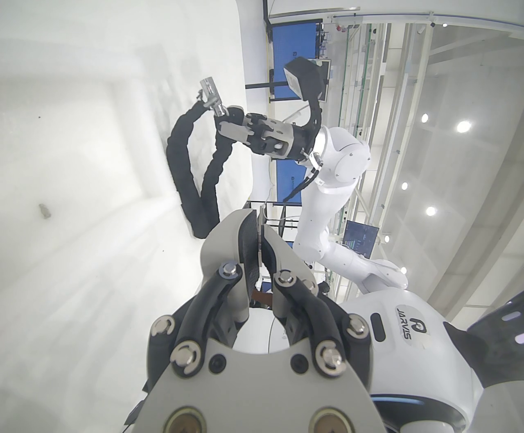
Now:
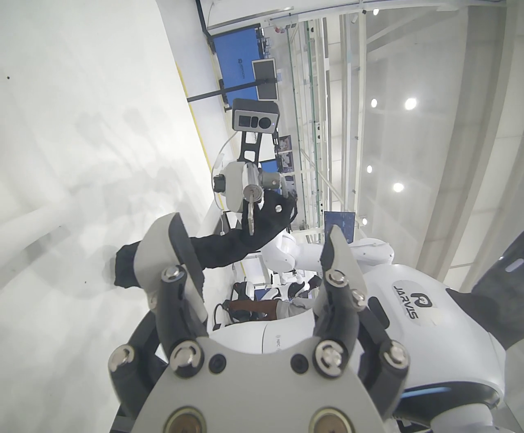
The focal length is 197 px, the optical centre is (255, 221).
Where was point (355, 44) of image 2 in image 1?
[417, 53]
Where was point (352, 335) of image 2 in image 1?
on the gripper
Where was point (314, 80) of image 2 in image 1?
[366, 83]
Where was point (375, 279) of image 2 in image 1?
[383, 298]
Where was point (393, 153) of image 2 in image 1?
[434, 175]
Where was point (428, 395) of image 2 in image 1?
[403, 404]
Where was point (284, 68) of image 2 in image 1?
[337, 66]
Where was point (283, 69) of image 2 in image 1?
[336, 67]
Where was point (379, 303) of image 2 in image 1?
[380, 319]
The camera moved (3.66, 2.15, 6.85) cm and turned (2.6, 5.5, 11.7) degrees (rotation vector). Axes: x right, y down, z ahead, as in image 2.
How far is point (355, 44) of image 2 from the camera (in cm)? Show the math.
Same point in image 1: (417, 53)
Lens distortion: too large to triangulate
Depth by eye ≈ 374.5 cm
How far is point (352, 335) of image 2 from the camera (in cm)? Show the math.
Same point in image 1: it moves with the camera, so can't triangulate
Depth by eye ≈ 6.8 cm
